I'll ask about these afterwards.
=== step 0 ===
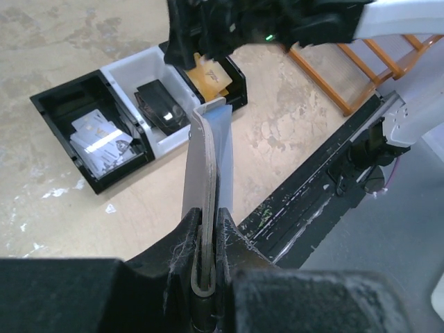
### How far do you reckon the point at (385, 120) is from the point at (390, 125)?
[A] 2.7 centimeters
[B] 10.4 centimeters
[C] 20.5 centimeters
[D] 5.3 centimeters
[A]

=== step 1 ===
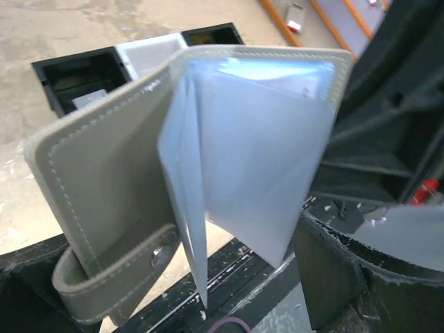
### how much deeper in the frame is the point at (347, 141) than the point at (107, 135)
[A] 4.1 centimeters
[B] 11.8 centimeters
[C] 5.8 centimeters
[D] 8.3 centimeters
[C]

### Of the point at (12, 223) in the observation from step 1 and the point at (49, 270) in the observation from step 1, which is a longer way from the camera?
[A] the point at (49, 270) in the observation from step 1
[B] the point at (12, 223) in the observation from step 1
[B]

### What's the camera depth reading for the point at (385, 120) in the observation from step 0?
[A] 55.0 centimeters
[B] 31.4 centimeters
[A]

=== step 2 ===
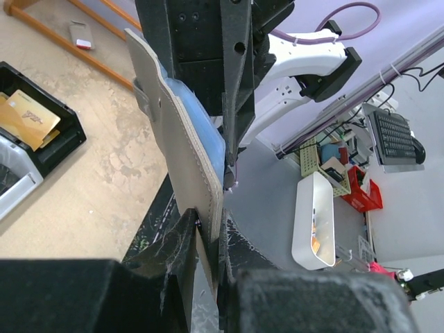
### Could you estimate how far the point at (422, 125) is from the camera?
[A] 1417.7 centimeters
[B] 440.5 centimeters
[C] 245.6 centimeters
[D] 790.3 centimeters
[C]

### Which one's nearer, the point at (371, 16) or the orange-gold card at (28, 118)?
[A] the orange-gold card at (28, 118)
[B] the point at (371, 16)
[A]

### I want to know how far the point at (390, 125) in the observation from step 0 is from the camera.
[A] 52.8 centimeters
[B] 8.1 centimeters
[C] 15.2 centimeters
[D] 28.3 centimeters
[A]

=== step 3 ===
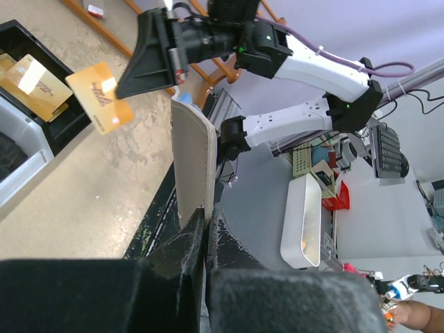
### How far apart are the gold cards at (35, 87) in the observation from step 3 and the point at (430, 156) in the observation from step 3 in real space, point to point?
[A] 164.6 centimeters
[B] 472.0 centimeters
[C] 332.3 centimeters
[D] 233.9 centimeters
[C]

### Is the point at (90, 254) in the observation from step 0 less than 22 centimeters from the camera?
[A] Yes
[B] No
[B]

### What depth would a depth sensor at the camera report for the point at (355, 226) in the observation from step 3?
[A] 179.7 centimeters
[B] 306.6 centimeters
[B]

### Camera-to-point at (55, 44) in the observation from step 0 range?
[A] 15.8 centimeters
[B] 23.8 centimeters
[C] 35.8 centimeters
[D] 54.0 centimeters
[D]

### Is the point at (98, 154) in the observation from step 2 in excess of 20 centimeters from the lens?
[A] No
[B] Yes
[B]

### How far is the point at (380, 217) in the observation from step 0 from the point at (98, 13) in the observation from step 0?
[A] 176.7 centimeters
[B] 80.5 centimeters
[B]

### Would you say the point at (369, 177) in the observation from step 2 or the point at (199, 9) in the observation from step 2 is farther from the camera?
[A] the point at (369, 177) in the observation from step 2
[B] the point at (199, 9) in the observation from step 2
[A]

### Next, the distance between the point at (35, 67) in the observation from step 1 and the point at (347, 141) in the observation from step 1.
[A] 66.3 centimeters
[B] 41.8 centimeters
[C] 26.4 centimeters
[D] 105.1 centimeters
[B]

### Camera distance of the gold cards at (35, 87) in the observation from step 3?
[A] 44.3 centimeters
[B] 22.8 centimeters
[A]

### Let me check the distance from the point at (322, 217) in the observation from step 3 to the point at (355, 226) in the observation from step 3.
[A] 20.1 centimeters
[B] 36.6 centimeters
[B]

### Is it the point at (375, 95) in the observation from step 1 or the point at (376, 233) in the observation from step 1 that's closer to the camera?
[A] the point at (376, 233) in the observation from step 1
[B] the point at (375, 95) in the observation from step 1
[B]

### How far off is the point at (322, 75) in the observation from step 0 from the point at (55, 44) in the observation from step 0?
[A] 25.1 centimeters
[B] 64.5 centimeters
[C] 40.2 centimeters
[B]

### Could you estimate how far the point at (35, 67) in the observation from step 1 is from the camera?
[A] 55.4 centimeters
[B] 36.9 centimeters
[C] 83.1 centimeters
[B]

